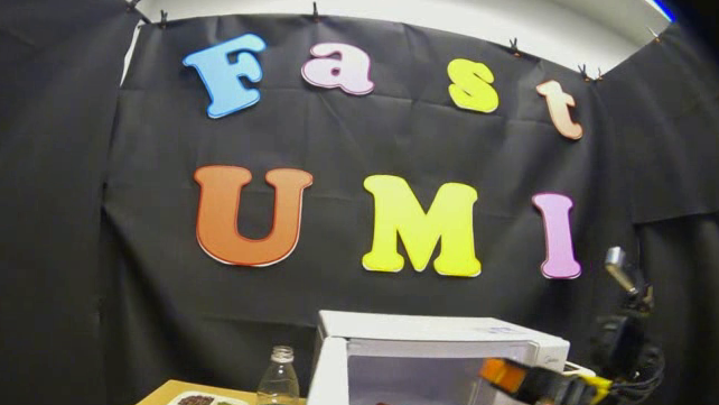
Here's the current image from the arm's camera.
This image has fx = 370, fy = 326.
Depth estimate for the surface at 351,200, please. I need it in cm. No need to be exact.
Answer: 97 centimeters
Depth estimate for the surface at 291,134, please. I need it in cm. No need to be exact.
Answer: 100 centimeters
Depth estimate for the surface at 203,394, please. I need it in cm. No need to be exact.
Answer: 56 centimeters
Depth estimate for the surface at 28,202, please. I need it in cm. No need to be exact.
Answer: 54 centimeters
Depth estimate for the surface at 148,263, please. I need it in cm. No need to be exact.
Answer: 78 centimeters
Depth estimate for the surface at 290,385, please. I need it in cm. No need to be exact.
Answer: 41 centimeters
